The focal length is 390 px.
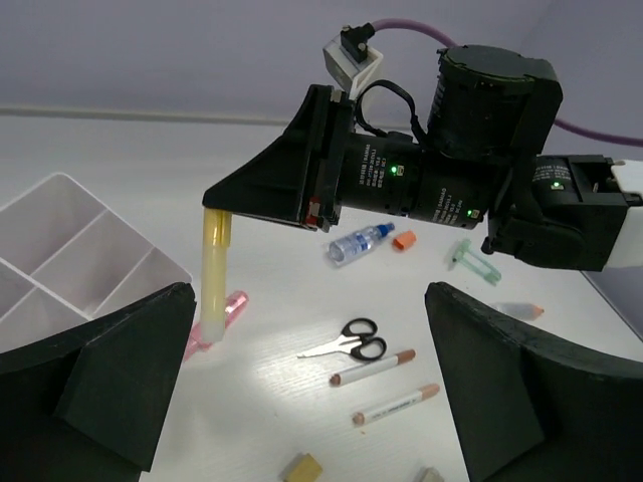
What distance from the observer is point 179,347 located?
13.7 centimetres

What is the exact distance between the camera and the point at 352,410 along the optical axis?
44.0 centimetres

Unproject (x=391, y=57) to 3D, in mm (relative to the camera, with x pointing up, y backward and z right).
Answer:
(380, -787, 135)

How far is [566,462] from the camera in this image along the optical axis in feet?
0.226

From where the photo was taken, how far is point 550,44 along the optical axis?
827 millimetres

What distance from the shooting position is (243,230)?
557mm

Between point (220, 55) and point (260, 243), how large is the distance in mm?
338

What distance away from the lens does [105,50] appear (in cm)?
57.7

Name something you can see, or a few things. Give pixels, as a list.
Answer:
- pink marker (231,312)

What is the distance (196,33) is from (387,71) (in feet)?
1.275

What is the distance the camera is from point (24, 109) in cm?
58.2

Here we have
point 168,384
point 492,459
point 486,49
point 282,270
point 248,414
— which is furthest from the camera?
point 282,270

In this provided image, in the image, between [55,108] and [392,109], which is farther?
[392,109]

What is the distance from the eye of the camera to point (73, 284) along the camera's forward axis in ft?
1.212

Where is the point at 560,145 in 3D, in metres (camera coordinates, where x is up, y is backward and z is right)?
(0.217, -0.833, 0.504)

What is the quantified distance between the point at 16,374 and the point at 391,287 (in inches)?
21.02

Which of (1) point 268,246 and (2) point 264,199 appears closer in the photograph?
(2) point 264,199

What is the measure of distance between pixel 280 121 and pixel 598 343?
2.280ft
